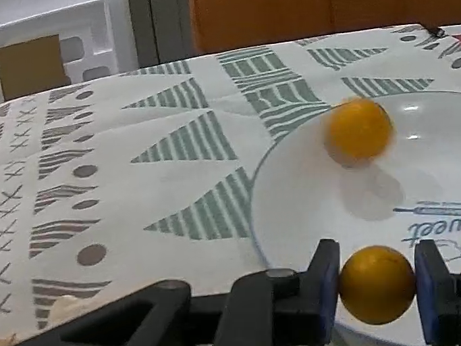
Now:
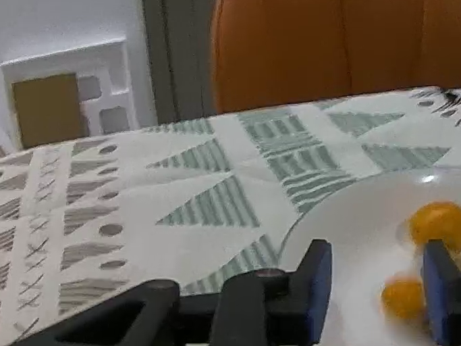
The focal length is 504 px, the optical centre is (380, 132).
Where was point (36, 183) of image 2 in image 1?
[11, 132]
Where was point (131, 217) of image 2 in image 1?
[106, 158]
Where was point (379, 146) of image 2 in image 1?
[360, 78]
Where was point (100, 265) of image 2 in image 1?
[73, 205]
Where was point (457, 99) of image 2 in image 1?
[440, 33]
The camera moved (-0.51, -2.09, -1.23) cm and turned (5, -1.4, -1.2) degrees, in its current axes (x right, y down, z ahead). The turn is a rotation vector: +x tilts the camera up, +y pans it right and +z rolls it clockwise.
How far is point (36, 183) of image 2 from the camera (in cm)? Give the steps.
In image 1: (11, 132)
Lens distortion: too large to triangulate
Estimated depth ≈ 37.9 cm
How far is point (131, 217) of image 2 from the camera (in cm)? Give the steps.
In image 1: (106, 158)
Lens distortion: too large to triangulate
Estimated depth ≈ 34.3 cm
